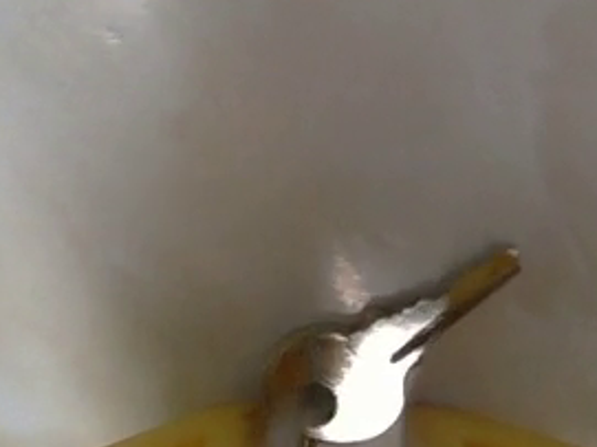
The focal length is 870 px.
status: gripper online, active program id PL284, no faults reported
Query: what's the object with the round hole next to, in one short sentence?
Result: it's next to the curved pieces at the bottom edge of the view.
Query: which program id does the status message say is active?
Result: the active program id is PL284.
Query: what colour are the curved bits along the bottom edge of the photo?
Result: yellow
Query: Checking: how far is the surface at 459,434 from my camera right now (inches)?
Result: approximately 3.3 in
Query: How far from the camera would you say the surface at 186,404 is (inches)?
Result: approximately 3.7 in
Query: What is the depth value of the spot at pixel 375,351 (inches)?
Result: approximately 3.4 in
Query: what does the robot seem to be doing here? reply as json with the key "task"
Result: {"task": "handling a small shiny metal piece"}
